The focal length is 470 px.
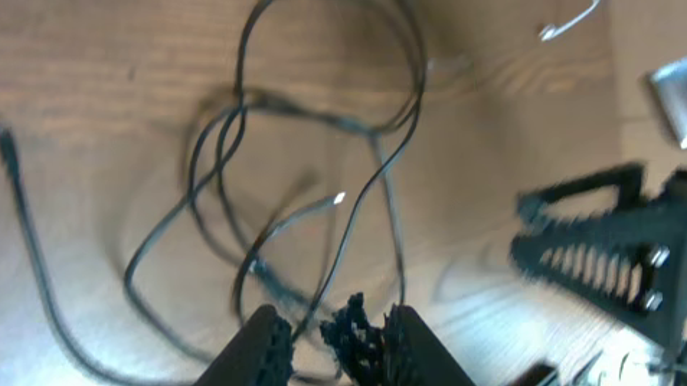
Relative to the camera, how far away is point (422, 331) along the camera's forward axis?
8.3 centimetres

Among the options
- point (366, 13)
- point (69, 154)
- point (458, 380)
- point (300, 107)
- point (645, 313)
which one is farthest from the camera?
point (366, 13)

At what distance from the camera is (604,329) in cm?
81.7

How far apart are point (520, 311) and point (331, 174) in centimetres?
37.4

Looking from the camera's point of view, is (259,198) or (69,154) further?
(259,198)

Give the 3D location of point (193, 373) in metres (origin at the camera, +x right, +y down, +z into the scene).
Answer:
(-0.111, 0.134, 0.352)

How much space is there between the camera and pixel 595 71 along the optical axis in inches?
31.55

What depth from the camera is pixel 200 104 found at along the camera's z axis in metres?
0.35

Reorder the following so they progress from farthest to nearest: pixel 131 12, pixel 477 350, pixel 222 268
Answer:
pixel 477 350, pixel 222 268, pixel 131 12

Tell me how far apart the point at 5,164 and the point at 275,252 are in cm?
20.1

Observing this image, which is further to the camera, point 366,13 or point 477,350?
point 477,350

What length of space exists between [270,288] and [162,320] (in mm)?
89

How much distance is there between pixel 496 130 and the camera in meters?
0.60

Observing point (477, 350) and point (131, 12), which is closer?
point (131, 12)

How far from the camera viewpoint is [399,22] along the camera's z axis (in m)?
0.49

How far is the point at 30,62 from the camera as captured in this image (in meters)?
0.28

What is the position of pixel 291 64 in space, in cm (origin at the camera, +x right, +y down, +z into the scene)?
(-4.5, -11.3, 40.3)

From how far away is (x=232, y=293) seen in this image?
371mm

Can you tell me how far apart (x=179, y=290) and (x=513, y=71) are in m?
0.51

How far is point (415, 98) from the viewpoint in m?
0.51

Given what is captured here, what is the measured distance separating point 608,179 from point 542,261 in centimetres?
9.4

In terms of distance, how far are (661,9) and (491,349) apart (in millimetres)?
646

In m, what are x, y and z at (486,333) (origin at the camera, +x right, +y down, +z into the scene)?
(0.177, 0.174, 0.593)
